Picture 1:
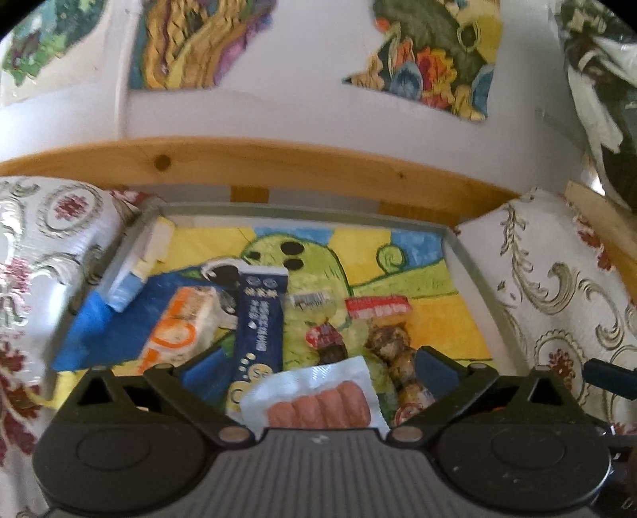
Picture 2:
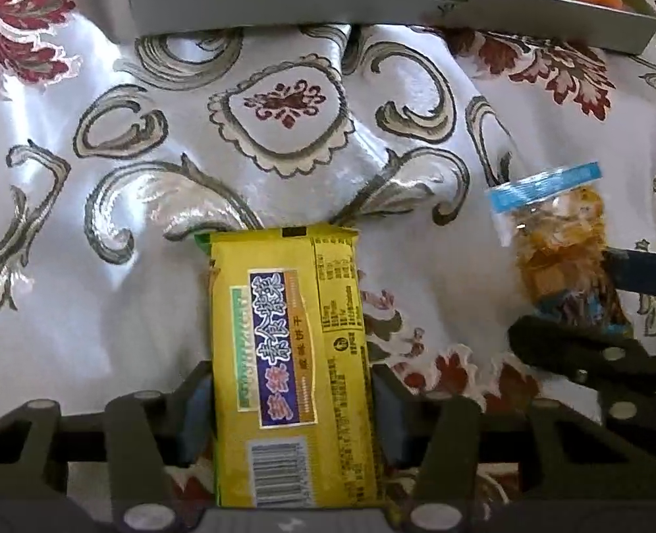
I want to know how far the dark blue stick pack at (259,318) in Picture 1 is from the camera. 22.9 centimetres
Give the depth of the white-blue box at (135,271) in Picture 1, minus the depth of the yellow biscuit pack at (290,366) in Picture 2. 9.4 centimetres
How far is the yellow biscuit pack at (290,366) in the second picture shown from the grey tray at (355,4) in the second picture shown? 19.2 centimetres
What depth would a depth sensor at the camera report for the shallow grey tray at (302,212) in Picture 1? 32.6 centimetres
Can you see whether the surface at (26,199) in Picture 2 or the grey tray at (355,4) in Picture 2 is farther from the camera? the grey tray at (355,4) in Picture 2
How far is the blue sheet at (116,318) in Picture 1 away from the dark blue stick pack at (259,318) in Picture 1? 12.3 centimetres
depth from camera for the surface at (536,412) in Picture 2 9.1 centimetres
